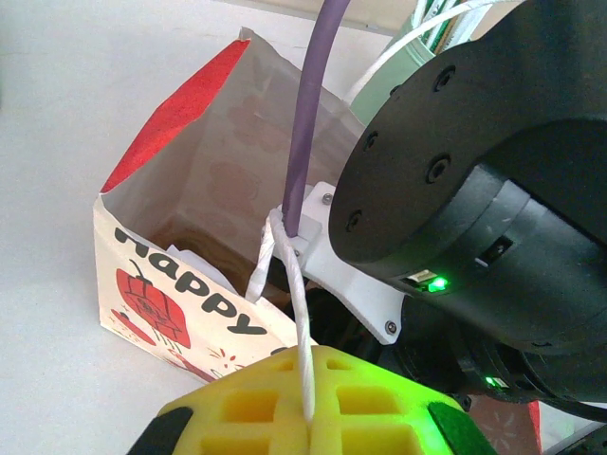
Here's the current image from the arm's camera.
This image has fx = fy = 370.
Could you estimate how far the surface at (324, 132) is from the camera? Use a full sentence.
In camera coordinates, the surface at (324, 132) has a depth of 8.9 in.
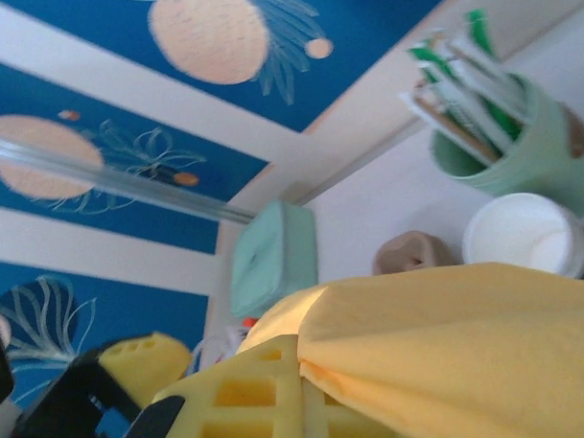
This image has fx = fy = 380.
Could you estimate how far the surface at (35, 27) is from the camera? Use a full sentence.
In camera coordinates, the surface at (35, 27) has a depth of 21.7 in.
